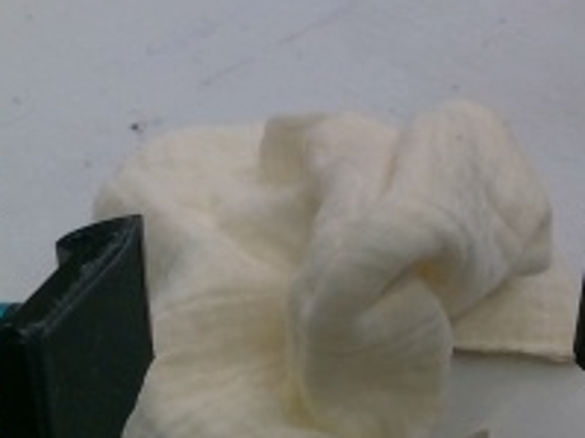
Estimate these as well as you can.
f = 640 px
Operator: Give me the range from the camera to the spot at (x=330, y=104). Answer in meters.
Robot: 0.280
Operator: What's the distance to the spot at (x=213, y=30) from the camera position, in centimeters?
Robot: 32.1
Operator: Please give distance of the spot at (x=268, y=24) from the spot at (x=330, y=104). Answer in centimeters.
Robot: 7.3
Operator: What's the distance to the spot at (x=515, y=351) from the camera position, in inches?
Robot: 7.7
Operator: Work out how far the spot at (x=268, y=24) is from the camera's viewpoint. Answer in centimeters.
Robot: 32.6
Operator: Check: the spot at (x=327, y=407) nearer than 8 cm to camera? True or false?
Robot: false
